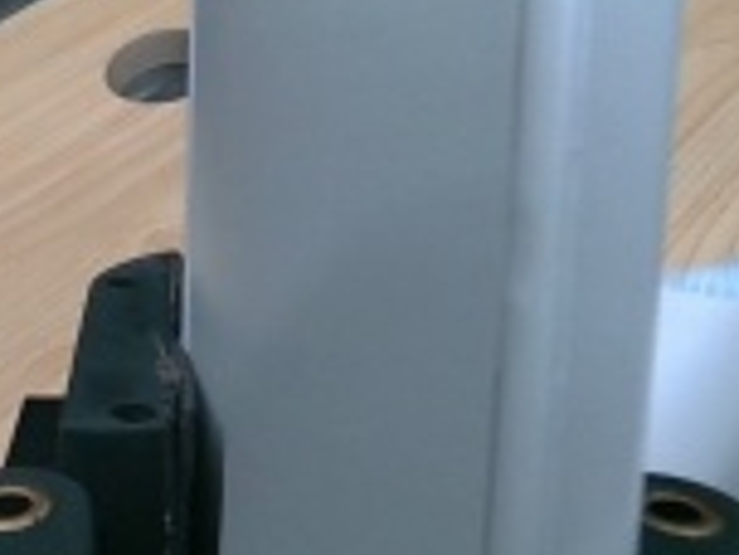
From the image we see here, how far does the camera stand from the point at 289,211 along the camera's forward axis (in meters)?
0.074

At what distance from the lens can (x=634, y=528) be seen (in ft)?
0.217

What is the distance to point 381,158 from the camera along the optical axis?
0.066 metres

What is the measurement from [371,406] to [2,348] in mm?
277

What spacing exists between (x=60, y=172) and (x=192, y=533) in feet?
1.014

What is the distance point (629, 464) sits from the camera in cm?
6.4

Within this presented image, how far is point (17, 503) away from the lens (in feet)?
0.243

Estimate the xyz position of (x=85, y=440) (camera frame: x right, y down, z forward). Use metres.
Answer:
(-0.022, 0.013, 0.080)

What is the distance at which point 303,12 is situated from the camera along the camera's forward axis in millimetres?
72

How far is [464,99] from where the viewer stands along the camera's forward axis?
61 millimetres

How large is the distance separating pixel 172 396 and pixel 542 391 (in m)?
0.038

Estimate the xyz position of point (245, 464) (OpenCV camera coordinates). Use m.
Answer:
(-0.010, 0.014, 0.081)

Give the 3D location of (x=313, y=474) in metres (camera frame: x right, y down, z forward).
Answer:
(-0.004, 0.014, 0.073)

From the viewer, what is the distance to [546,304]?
0.059 m

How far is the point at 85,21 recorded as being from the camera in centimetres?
44.0
